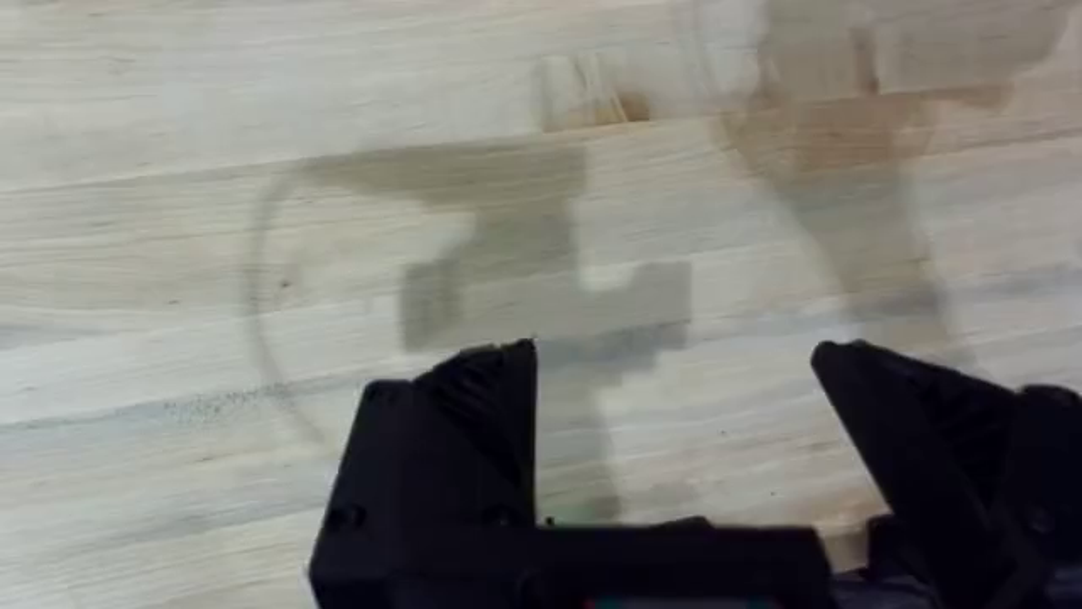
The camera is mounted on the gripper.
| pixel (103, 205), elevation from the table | 0.0 in. |
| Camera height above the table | 16.1 in. |
